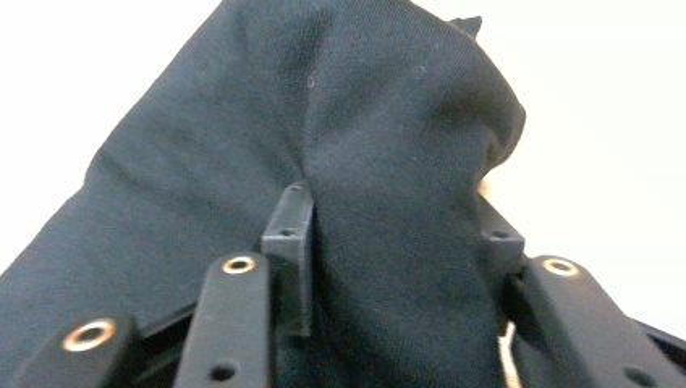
Does the gap between the lens and the surface at (274, 238) exceed 0.035 metres?
Answer:
yes
How far is the surface at (482, 296) from me, looking through this camera? Tell me briefly.
Answer:
It's 0.073 metres away.
If you measured straight from the fabric at pixel (340, 162) to the surface at (622, 55) with a ruler, what would you get? Tell me briefly.
Answer:
My estimate is 0.128 metres.
Please report the distance between the lens and the surface at (309, 42). Tell me briefly.
Answer:
Around 0.089 metres.
Depth check: which is nearer the camera, the surface at (622, 55) or the surface at (458, 358)? Tell me briefly.
Answer:
The surface at (458, 358), by the look of it.
At what distance from the camera does the fabric at pixel (340, 162) appear? Tell me briefly.
Answer:
Looks like 0.078 metres.
The surface at (274, 238) to the surface at (419, 328), how far? Tell me briefly.
Answer:
~0.035 metres
